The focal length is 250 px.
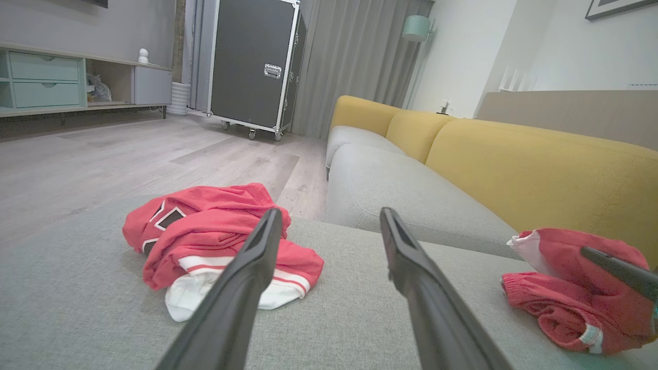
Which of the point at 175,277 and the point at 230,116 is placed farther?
the point at 230,116

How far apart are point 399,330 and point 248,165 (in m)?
1.72

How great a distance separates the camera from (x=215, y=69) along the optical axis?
2.29 meters

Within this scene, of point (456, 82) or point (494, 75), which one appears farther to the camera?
point (456, 82)

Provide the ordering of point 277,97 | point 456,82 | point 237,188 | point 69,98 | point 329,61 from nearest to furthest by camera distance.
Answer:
point 237,188 → point 69,98 → point 456,82 → point 277,97 → point 329,61

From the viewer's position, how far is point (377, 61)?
328.9cm

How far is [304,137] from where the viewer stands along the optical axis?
333.2cm

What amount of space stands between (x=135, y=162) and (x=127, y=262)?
57.33 inches

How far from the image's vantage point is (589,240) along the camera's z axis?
27.3cm

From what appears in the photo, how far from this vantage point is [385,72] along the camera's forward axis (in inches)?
131.22

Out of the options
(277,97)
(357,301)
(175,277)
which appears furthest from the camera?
(277,97)

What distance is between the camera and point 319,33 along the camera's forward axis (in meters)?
3.18

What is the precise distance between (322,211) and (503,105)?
50.90 inches

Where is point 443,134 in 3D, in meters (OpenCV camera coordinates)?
(0.699, -0.379, 1.530)

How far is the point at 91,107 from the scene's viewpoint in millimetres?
1644

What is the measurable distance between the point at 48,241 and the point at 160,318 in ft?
0.63

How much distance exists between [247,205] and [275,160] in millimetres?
1812

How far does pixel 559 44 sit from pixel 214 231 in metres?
2.18

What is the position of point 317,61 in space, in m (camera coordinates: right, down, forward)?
(-0.155, -1.785, 3.285)

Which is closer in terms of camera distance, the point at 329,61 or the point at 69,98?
the point at 69,98

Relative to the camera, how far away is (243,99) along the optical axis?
240.6cm

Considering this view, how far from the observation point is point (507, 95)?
1.50m

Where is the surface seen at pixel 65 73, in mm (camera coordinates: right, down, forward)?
(-1600, -752, 1427)
